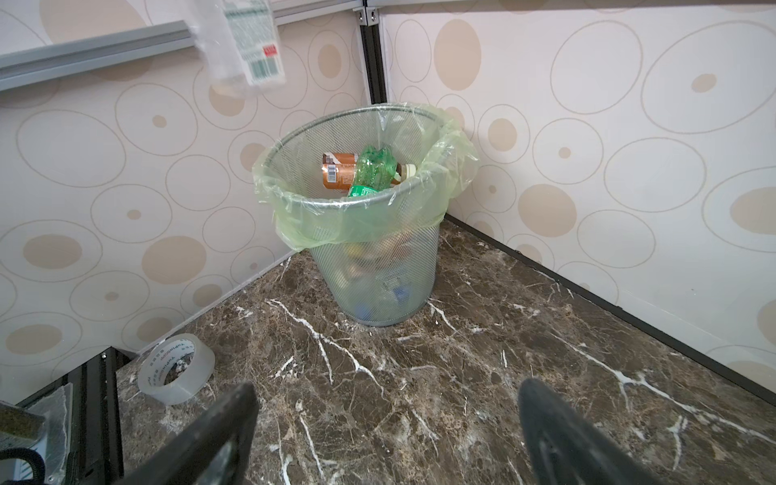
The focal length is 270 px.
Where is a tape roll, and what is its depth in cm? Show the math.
Location: (173, 349)
Opposite edges: (153, 350), (198, 390)
Size in the image = √((198 - 153)² + (390 - 350)²) = 60 px
Real size ≈ 10.8 cm
Depth = focal length × real size / size in the image = 270 × 10.8 / 60 = 48.6 cm
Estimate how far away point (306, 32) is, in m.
0.532
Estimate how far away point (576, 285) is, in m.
0.524
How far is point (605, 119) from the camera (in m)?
0.381
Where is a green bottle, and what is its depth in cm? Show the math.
Location: (376, 165)
Opposite edges: (355, 168), (393, 178)
Size in the image = √((393 - 355)² + (178 - 168)²) = 39 px
Real size ≈ 6.5 cm
Depth = focal length × real size / size in the image = 270 × 6.5 / 39 = 45.0 cm
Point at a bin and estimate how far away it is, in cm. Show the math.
Location: (370, 238)
Opposite edges: (310, 252), (468, 140)
Size in the image = √((468 - 310)² + (252 - 140)²) = 194 px
Real size ≈ 25.3 cm
Depth = focal length × real size / size in the image = 270 × 25.3 / 194 = 35.2 cm
